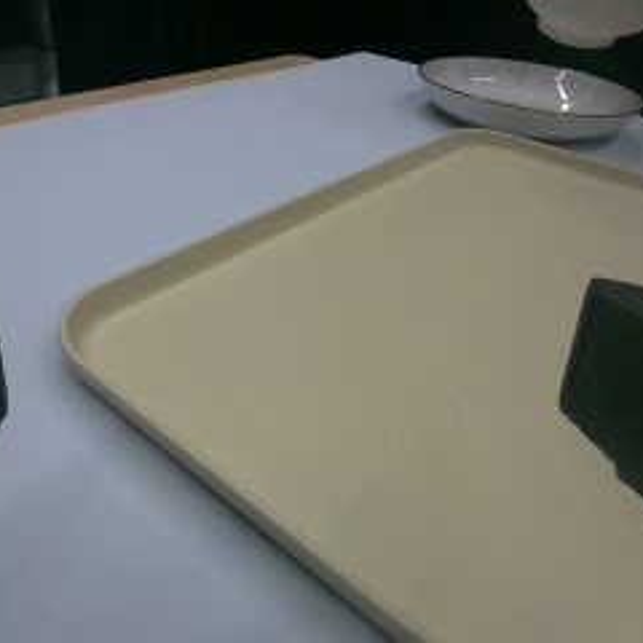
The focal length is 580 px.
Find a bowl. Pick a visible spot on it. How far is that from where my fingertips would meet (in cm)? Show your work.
Where the fingertips would meet: at (269, 296), depth ≈ 10.8 cm
Bowl: at (580, 97), depth ≈ 50.5 cm
Ahead = object depth − fingertip depth = 50.5 − 10.8 = 39.7 cm
Right of the fingertips ≈ 28.9 cm
Down from the fingertips ≈ -19.2 cm
Total distance = √(ahead² + right² + down²) = √(39.7² + 28.9² + (-19.2)²) = 52.7 cm
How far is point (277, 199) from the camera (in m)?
0.350
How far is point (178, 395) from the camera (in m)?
0.206
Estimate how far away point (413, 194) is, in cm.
36.0
